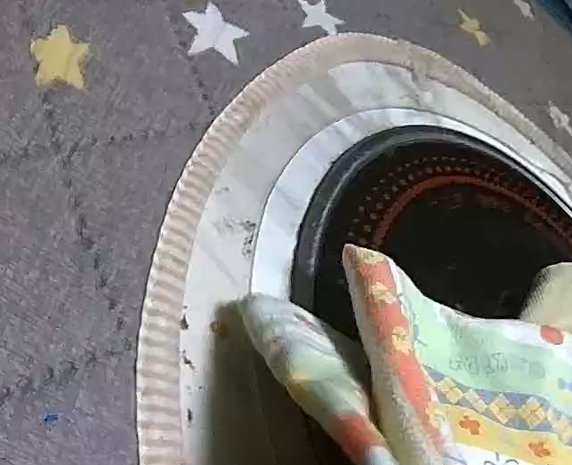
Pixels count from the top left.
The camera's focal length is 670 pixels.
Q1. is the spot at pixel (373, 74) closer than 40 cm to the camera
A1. Yes.

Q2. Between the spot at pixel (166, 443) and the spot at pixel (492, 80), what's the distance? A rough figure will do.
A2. Around 26 cm.

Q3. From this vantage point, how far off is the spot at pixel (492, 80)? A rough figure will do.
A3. Around 33 cm.

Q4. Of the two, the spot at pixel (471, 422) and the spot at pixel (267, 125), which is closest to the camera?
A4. The spot at pixel (471, 422).

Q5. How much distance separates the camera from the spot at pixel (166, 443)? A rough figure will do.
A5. Around 14 cm.

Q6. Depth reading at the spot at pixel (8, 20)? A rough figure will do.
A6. Around 17 cm.

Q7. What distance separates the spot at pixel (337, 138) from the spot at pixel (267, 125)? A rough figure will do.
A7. Around 3 cm.

